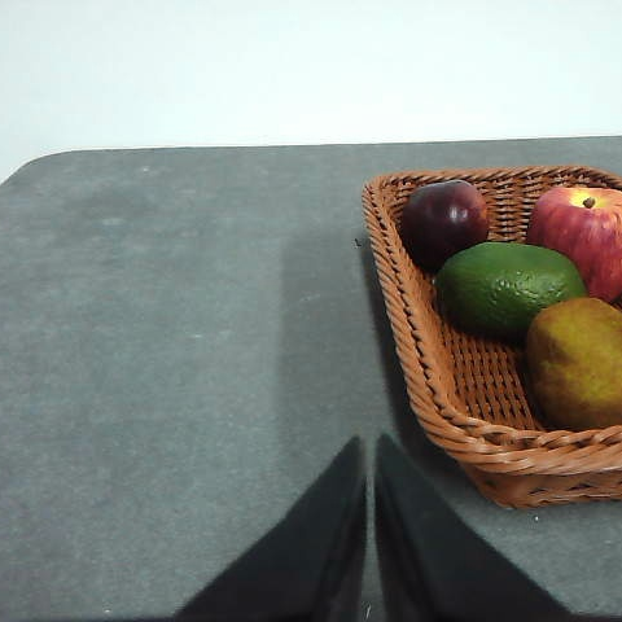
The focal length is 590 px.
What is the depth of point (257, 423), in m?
0.301
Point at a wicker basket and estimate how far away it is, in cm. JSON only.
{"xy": [403, 296], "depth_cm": 29.3}
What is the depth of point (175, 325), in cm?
37.4
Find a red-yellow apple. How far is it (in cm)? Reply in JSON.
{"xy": [587, 233], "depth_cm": 34.1}
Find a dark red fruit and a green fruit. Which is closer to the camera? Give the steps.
Dark red fruit: pixel (443, 219), depth ≈ 38.1 cm
Green fruit: pixel (507, 285), depth ≈ 31.5 cm
Comparison: 31.5 < 38.1
Answer: green fruit
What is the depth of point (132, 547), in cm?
23.9
